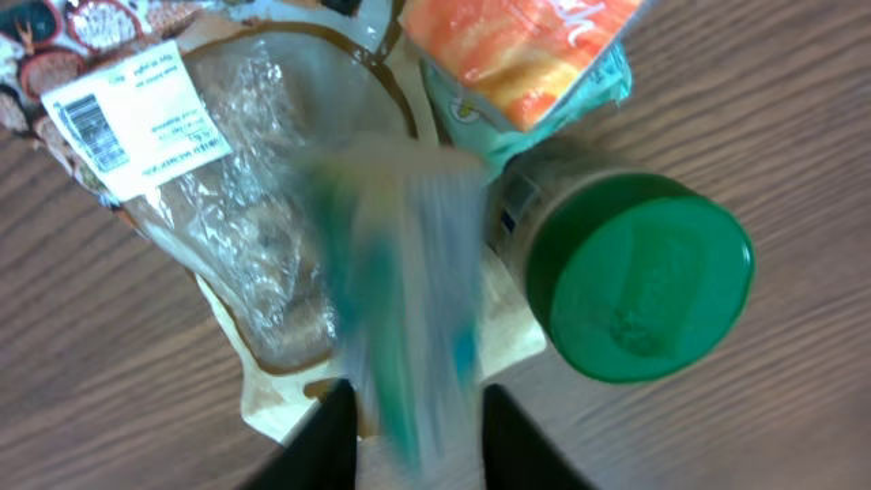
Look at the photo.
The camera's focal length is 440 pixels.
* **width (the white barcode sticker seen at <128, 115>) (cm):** 4.4
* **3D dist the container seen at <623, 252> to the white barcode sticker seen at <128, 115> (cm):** 15.8
